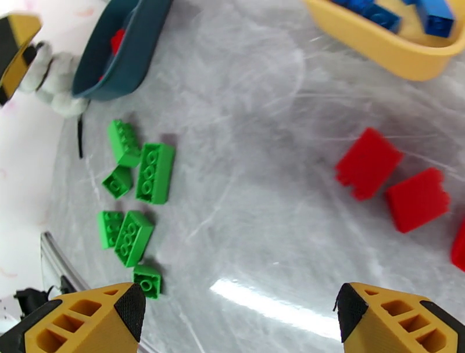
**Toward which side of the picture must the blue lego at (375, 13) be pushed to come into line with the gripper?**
left

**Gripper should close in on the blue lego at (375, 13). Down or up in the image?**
up

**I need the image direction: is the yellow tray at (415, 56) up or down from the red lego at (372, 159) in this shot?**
up

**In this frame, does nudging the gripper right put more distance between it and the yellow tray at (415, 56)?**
Nope

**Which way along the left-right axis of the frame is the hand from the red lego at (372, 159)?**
left

